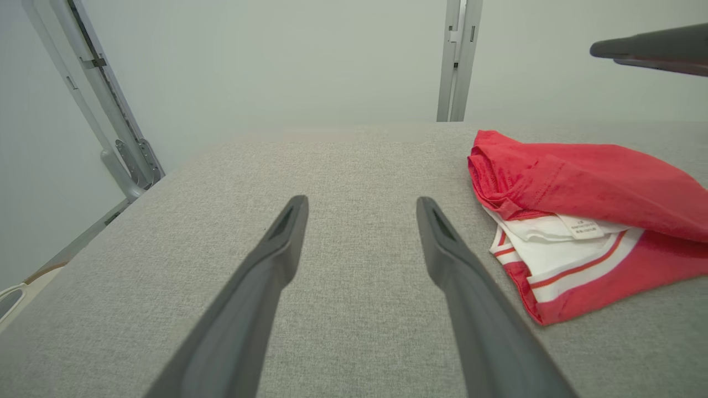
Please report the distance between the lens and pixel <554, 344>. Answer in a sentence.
It's roughly 17.7 centimetres from the lens.

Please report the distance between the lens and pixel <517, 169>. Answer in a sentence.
It's roughly 26.6 centimetres from the lens.

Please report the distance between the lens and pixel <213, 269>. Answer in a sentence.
It's roughly 24.5 centimetres from the lens.

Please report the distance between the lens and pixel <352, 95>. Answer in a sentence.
It's roughly 78.5 centimetres from the lens.

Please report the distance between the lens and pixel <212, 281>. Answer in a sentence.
It's roughly 23.5 centimetres from the lens.

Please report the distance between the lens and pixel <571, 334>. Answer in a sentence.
It's roughly 18.0 centimetres from the lens.

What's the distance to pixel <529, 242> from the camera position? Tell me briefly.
Depth: 21.9 centimetres.

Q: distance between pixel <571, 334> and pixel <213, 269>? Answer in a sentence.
It comes to 28.8 centimetres.

